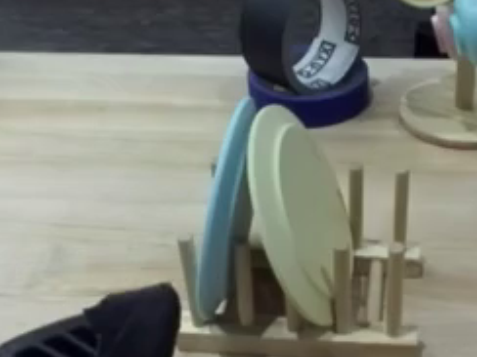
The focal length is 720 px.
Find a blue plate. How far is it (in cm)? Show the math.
Pixel: (225, 229)
Endpoints: (209, 317), (251, 101)
Apparent size = sqrt((251 - 209)^2 + (317 - 101)^2) = 220 px
Physical size ≈ 10.6 cm
Distance = focal length * physical size / apparent size = 720 * 10.6 / 220 = 34.7 cm
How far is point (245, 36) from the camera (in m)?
0.527
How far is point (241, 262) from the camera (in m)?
0.338
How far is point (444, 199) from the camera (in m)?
0.477
